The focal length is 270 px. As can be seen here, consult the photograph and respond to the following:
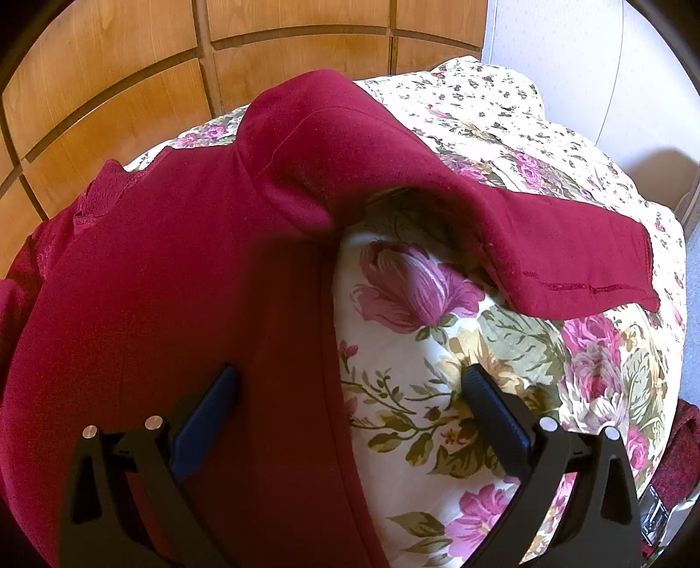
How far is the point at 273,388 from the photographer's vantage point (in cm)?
9.5

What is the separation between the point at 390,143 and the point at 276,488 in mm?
122

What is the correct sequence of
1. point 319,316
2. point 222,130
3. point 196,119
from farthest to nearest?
point 196,119, point 222,130, point 319,316

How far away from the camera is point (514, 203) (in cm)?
16.6

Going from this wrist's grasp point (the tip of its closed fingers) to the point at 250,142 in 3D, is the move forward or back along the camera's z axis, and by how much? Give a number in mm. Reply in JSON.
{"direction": "forward", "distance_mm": 26}

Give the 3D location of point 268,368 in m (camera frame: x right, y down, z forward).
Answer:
(-0.032, 0.030, 0.100)

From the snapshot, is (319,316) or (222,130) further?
(222,130)

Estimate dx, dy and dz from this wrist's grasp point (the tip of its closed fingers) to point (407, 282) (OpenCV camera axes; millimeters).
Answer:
(28, -42, 5)

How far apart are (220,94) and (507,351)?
1.683 ft

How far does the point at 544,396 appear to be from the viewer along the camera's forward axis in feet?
0.308

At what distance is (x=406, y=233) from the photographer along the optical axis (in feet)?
0.509

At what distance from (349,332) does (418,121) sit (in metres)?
0.314

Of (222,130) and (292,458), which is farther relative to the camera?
(222,130)

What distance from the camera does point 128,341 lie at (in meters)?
0.100

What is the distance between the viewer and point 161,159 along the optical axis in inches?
7.76

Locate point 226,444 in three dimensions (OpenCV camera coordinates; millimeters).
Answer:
(-46, 57, 82)

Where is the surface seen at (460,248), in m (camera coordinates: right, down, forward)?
(0.066, -0.026, 0.149)

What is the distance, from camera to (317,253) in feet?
0.442

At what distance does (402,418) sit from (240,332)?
2.98 inches

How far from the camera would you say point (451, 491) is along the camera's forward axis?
2.97 inches

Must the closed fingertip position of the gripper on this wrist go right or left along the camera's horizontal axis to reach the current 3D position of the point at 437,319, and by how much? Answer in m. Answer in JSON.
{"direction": "right", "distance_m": 0.040}

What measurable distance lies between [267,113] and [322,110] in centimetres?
7.3

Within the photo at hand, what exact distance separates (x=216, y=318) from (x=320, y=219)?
0.227 feet

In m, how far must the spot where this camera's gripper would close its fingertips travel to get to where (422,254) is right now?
0.072

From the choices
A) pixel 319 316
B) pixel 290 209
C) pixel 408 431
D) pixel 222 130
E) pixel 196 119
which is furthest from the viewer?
pixel 196 119

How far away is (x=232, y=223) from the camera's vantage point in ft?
0.469

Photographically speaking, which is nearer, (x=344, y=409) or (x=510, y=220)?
(x=344, y=409)
